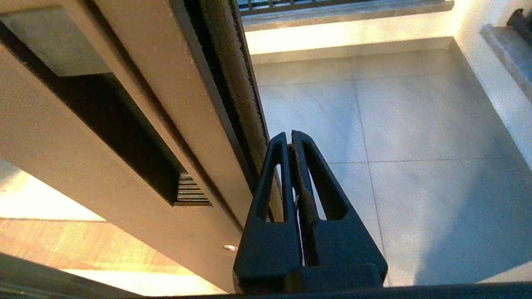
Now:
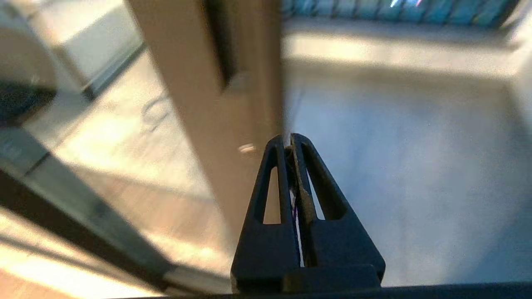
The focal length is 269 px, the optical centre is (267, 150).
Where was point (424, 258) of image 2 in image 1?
[400, 232]
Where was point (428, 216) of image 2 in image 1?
[398, 190]
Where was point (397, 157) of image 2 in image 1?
[360, 136]
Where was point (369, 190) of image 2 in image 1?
[337, 175]
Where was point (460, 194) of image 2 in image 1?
[425, 161]
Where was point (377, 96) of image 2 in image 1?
[331, 77]
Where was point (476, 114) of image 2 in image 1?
[428, 77]
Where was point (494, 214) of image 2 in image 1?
[459, 174]
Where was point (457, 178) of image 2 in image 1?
[420, 145]
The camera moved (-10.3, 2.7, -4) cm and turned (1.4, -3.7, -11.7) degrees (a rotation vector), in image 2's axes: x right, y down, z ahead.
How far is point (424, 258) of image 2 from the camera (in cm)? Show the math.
Match in image 1: (400, 232)
Lens distortion: small
Corrected for the turn = (400, 232) rotated by (-1.4, 3.7, 11.7) degrees = (402, 270)
Parallax in x = 402 - 424 = -22 px
Pixels from centre = 402 - 267 = 135 px
Depth = (focal length * move right - pixels from centre * move ahead) / parallax = (269 * (-10.3) - 135 * (-4)) / (-22) = (-2770.7 - (-540)) / (-22) = -2230.7 / (-22) = 101.4 cm
